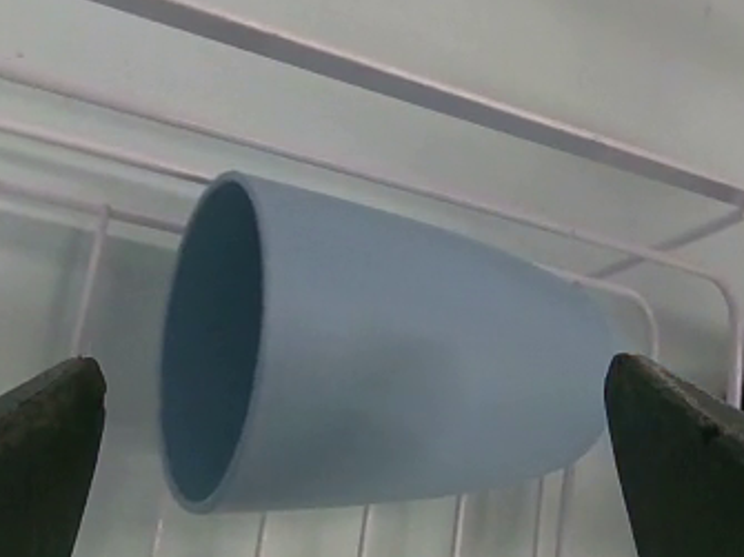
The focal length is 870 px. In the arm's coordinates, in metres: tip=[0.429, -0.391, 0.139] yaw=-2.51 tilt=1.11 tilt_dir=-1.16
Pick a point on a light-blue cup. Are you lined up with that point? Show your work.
Light-blue cup: at (363, 353)
Where the gripper would land if lowered straight down: (295, 390)
Offset right in the image ≈ 0.015 m
Offset up in the image ≈ 0.008 m
Image right, in the arm's axes = (cos(yaw), sin(yaw)) = (cos(-2.51), sin(-2.51)) = (-0.807, -0.590)
Image up, in the arm's axes = (-sin(yaw), cos(yaw)) = (0.590, -0.807)
Move = offset right × image right + offset up × image up = 0.015 × (-0.807, -0.590) + 0.008 × (0.590, -0.807) = (-0.007, -0.015) m
Target = tip + move = (0.429, -0.391) + (-0.007, -0.015) = (0.422, -0.406) m
Distance to move = √((-0.007)² + (-0.015)²) = 0.017 m
Lined up (within 0.02 m)? 0.017 < 0.02, so yes
